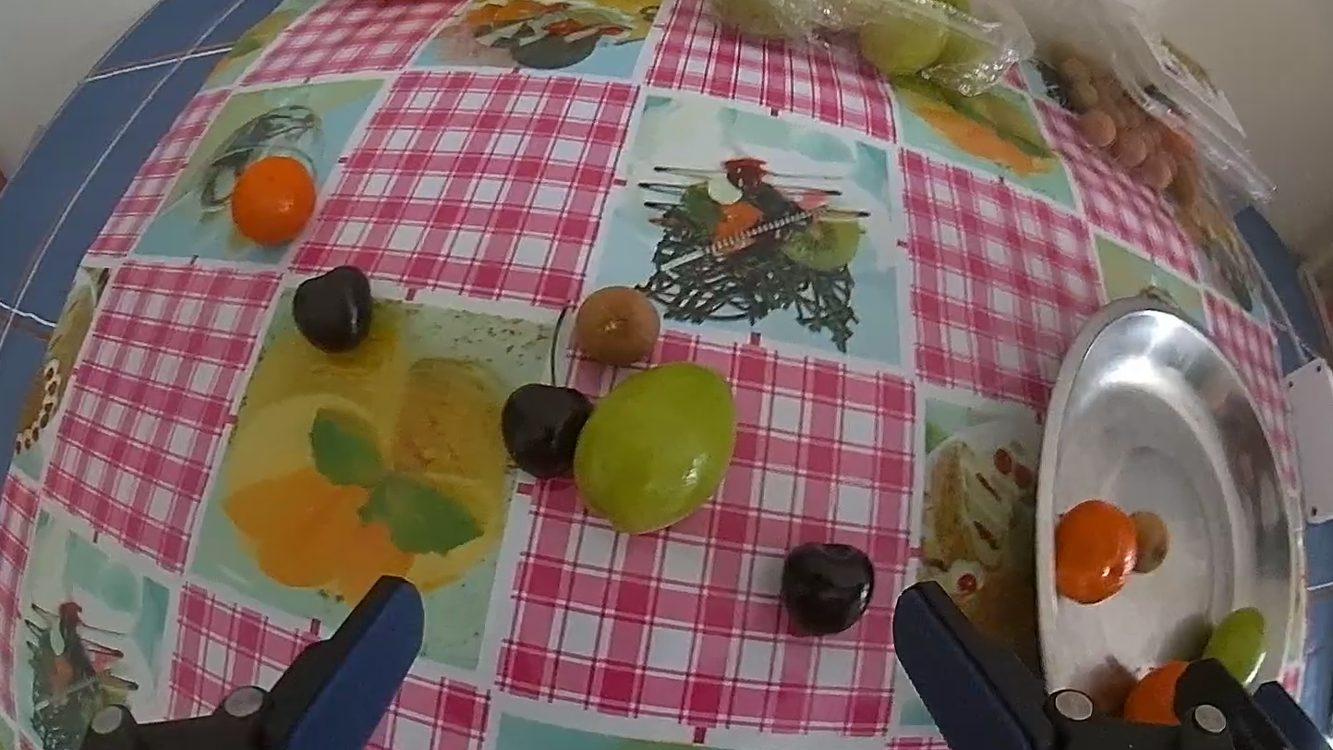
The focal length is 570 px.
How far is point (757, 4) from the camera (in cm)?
23.0
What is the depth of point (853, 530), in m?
0.177
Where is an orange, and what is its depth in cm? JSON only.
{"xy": [1093, 533], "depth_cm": 15.2}
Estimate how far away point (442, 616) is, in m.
0.158
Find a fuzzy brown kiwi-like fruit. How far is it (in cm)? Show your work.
Pixel: (615, 317)
Opposite edges: (575, 326), (659, 326)
Span in the image = 659 - 575 = 84 px
Physical span ≈ 2.6 cm
Depth = focal length · physical span / span in the image = 570 · 2.6 / 84 = 17.6 cm
